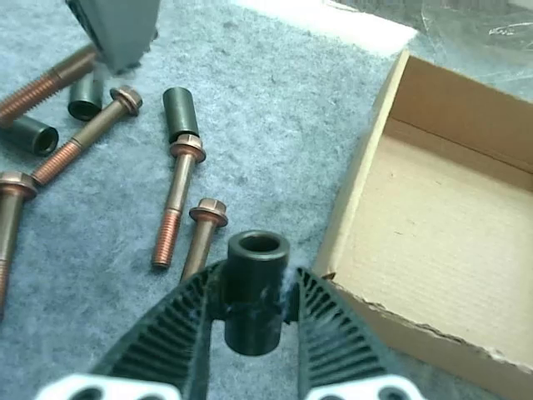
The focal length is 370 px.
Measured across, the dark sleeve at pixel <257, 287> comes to 19 mm.
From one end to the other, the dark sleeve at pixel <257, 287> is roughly 38 mm.
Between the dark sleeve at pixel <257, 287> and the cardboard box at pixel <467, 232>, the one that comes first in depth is the dark sleeve.
